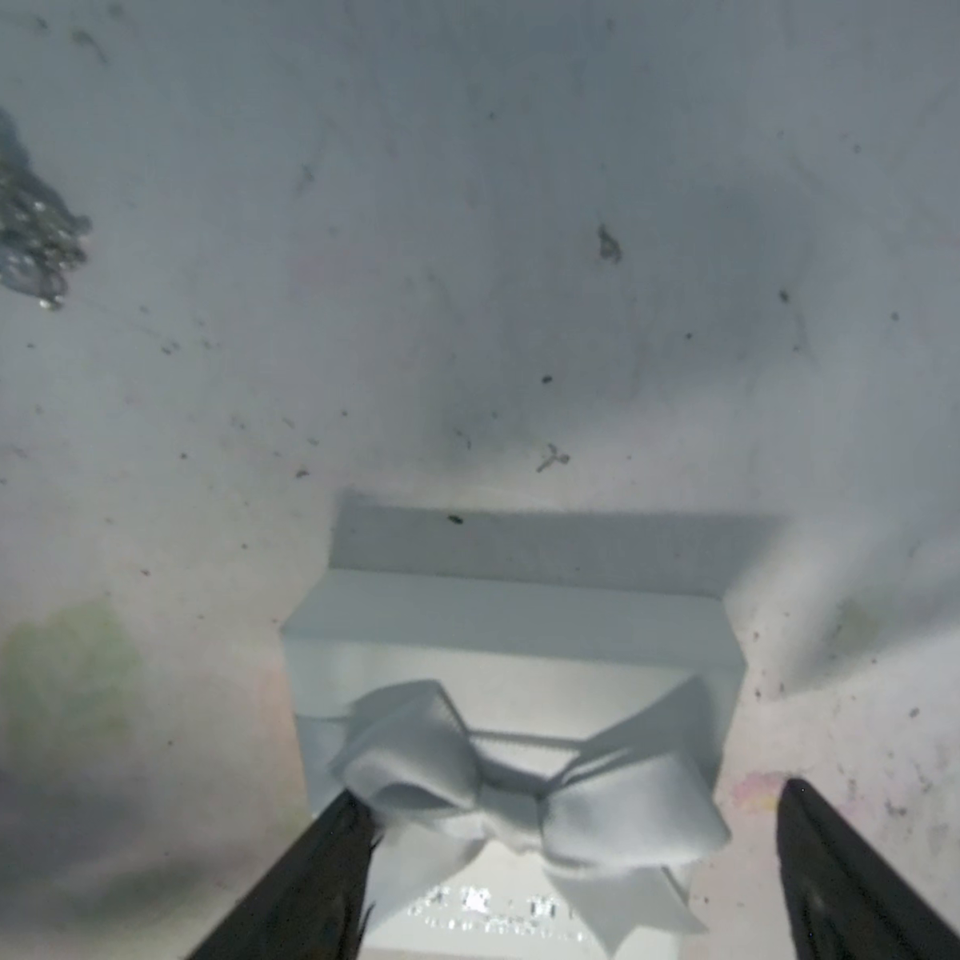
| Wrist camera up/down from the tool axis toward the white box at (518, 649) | up |
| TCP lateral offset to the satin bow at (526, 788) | 0.7 centimeters to the left |
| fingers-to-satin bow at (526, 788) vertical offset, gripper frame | 0.7 centimeters up |
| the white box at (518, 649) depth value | 8.6 centimeters |
